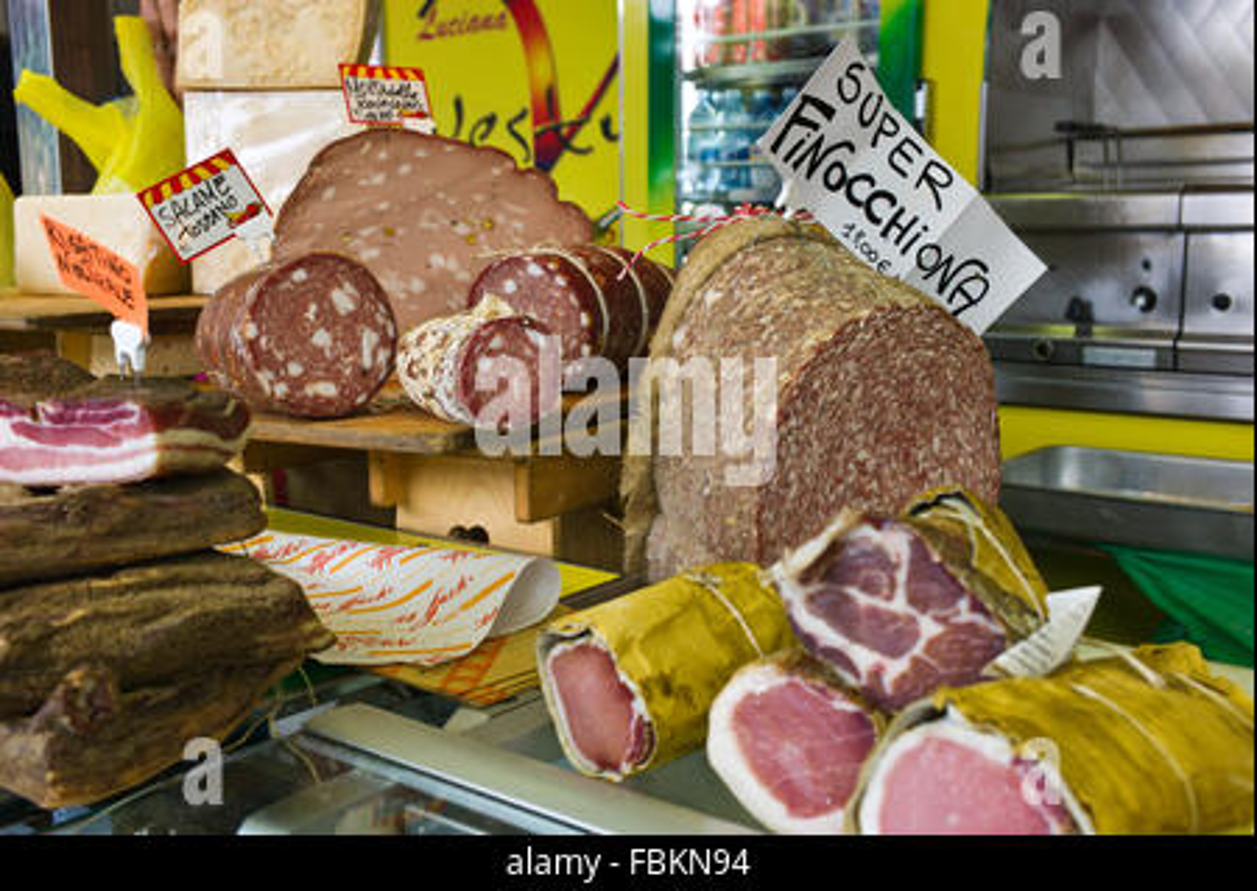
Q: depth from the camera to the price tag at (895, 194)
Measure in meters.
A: 1.25 m
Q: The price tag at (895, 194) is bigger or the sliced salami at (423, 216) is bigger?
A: the sliced salami
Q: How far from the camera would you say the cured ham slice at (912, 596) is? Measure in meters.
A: 0.92 m
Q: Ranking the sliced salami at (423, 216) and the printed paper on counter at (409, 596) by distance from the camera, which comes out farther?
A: the sliced salami
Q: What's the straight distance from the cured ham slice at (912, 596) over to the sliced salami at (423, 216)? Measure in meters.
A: 0.84 m
